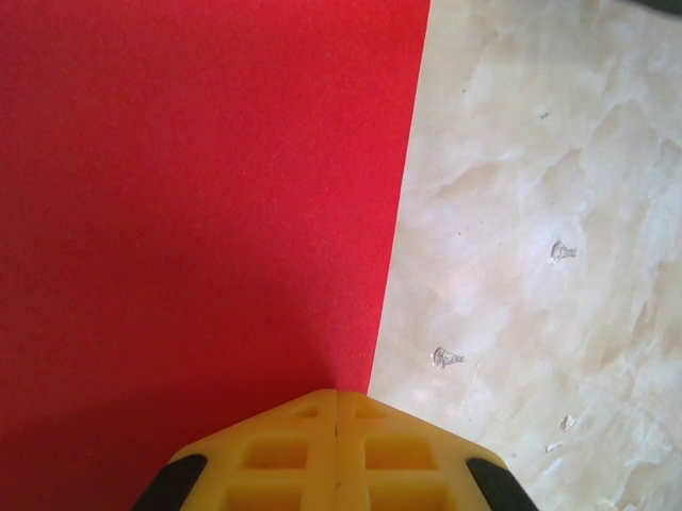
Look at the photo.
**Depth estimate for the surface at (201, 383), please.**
7.8 cm

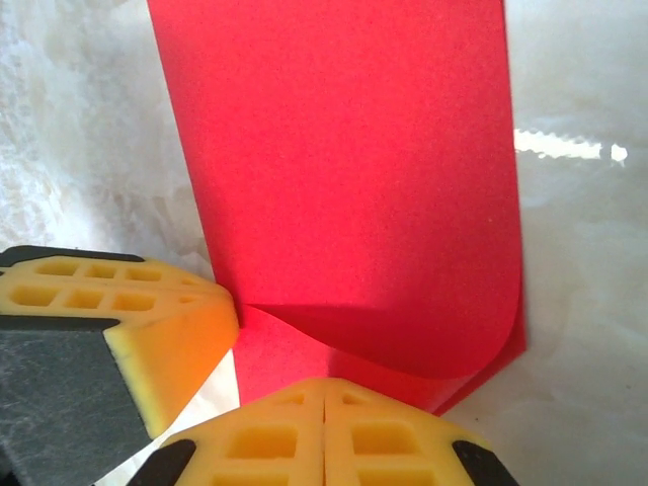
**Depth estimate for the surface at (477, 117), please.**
6.6 cm

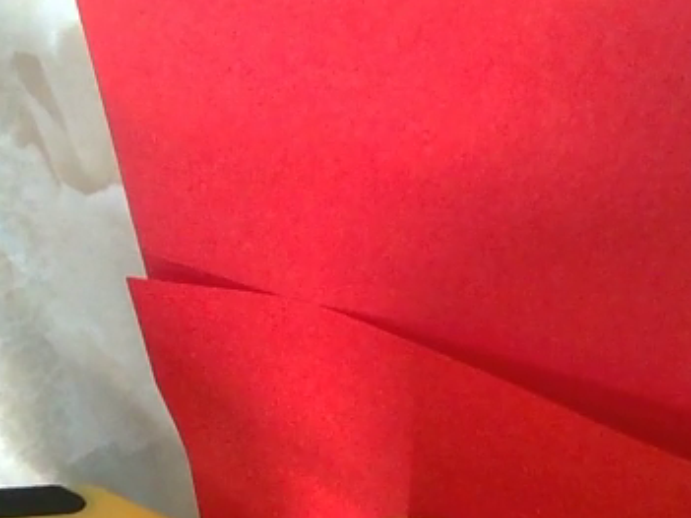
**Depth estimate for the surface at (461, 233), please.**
7.1 cm

